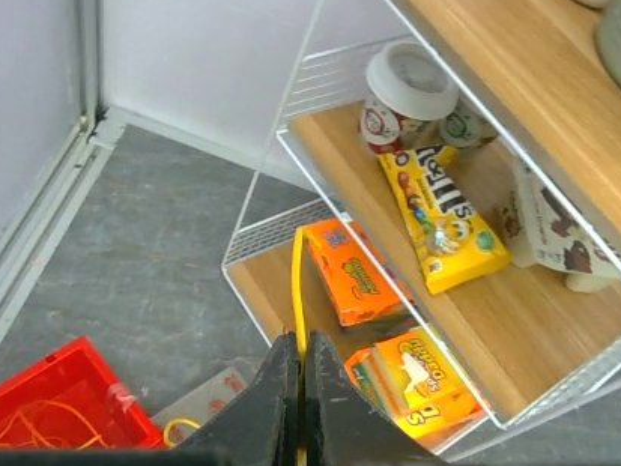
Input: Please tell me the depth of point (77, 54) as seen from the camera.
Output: Around 70.5 centimeters.
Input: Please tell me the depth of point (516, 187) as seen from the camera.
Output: Around 46.5 centimeters.
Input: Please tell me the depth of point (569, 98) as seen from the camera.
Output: Around 33.4 centimeters.
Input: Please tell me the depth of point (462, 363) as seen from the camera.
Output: Around 41.3 centimeters.
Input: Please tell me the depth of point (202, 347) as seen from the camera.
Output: Around 62.8 centimeters.
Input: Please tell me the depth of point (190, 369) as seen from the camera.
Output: Around 61.1 centimeters.
